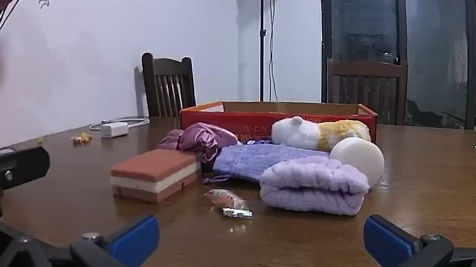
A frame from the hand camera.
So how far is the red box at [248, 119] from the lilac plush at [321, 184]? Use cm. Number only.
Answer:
24.7
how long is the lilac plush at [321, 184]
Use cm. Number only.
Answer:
10.1
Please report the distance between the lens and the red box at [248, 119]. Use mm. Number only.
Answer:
502
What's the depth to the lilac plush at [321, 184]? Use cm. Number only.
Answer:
27.9
